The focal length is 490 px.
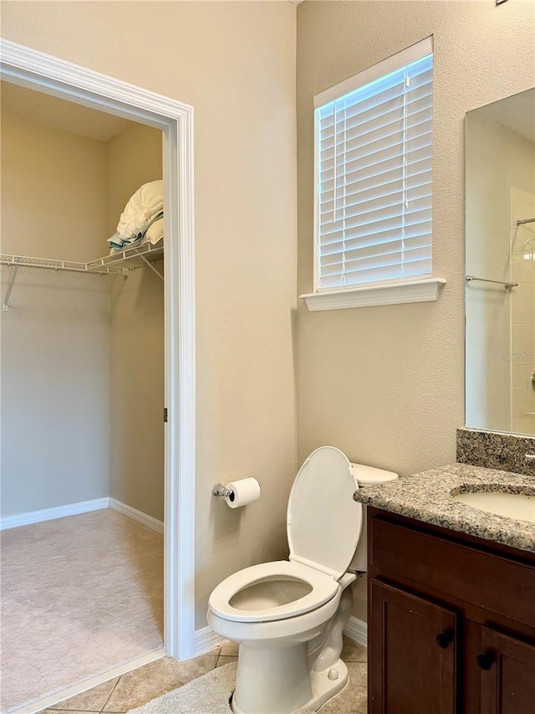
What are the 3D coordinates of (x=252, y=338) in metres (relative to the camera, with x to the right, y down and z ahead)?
(-0.07, -0.08, 2.17)

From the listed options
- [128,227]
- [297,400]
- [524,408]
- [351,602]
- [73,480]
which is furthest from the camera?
[73,480]

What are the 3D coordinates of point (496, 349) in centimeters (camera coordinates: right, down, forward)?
(77, -3, 163)

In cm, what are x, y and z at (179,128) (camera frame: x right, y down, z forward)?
(-35, -90, 191)

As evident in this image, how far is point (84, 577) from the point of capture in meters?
2.63

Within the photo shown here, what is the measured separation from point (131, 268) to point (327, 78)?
6.27 ft

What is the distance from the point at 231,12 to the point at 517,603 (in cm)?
234

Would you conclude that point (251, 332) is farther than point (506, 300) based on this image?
Yes

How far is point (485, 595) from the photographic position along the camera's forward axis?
1108 mm

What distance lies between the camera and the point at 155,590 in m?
2.49

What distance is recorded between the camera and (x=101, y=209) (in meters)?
3.79

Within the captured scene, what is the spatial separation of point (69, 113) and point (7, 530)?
284 centimetres

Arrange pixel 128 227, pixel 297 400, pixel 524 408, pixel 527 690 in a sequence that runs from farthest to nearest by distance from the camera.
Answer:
pixel 128 227 → pixel 297 400 → pixel 524 408 → pixel 527 690

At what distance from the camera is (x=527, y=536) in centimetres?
100

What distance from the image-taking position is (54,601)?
2.38 metres

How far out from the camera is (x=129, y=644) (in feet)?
6.61

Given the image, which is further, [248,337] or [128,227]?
[128,227]

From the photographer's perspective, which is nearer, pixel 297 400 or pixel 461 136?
pixel 461 136

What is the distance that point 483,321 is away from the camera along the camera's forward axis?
166 cm

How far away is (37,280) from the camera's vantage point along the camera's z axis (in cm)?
347

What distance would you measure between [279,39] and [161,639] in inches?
107

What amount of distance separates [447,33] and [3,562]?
336cm

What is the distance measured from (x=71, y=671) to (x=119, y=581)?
73 centimetres
